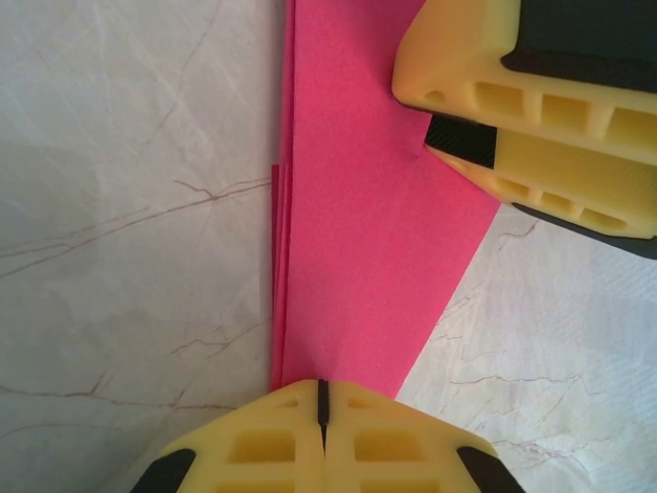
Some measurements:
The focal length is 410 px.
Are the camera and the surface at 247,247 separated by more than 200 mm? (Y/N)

N

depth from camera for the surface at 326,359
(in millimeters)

97 mm

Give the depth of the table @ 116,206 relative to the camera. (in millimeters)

68 mm

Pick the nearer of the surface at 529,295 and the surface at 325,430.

the surface at 325,430

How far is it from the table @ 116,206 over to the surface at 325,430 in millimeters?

51 mm

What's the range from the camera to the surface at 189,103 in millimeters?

74 mm

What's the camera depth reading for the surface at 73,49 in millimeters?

63 mm

